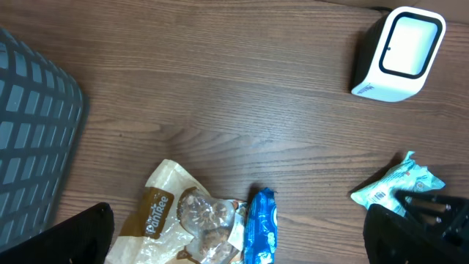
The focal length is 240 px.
How much do the fingers need to go left or right to get in line with the packet at (407, 177), in m? Use signs: + is left.
-0.275
What's the distance between the gripper's fingertips and the grey plastic basket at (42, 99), in m?
0.288
In this wrist-cam shot, is the blue Oreo pack right of the fingers?
yes
Robot, how far forward along the tool axis is the blue Oreo pack from your fingertips, in m?
0.183
Up or down relative to the camera picture to get the arm pointing at the blue Oreo pack?
down
Along the approach direction, how far is the packet at (407, 177) past the fingertips, in m?
0.237
